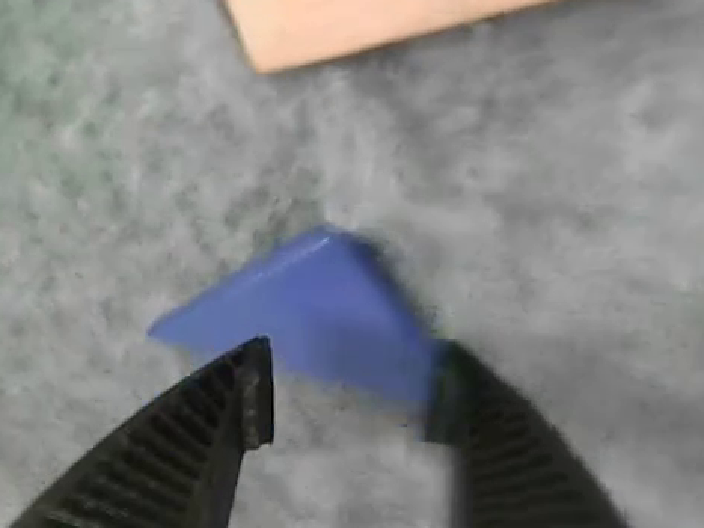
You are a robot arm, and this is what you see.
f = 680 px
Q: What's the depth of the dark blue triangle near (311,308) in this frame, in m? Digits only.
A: 0.129
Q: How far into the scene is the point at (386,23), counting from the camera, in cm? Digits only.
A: 9.7
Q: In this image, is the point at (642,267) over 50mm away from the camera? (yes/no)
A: Yes.
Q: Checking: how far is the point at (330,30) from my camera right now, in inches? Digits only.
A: 3.9
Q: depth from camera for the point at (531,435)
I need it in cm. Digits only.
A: 10.3
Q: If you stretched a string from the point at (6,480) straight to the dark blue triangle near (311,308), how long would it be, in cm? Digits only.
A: 12.6
